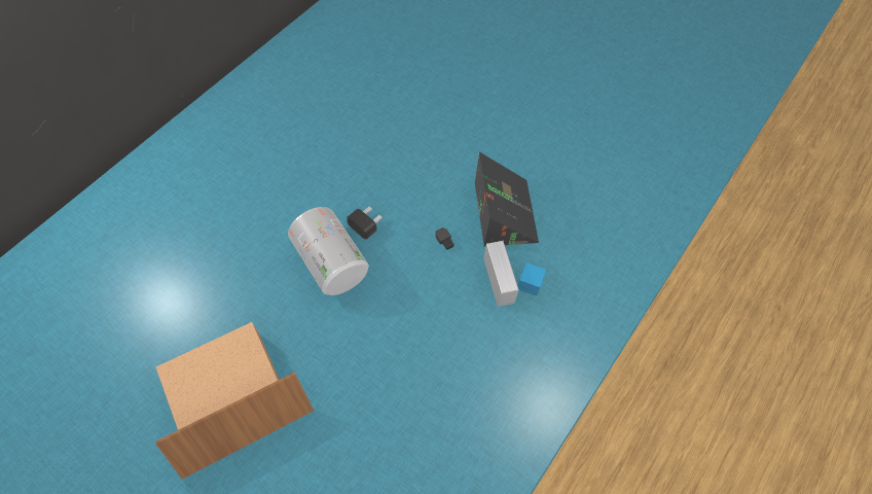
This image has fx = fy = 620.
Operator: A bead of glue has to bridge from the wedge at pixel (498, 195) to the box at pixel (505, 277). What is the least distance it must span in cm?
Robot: 1.7cm
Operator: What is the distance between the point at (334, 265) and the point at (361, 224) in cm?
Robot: 10.6cm
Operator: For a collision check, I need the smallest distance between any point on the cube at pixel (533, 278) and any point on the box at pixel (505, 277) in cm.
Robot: 1.0cm
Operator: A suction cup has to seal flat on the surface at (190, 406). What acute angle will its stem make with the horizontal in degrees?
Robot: 90°
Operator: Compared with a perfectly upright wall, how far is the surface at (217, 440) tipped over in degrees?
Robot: 30°
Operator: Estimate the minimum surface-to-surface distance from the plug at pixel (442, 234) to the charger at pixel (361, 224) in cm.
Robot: 8.4cm
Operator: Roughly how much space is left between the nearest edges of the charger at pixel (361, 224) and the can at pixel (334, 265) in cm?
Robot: 1.8cm
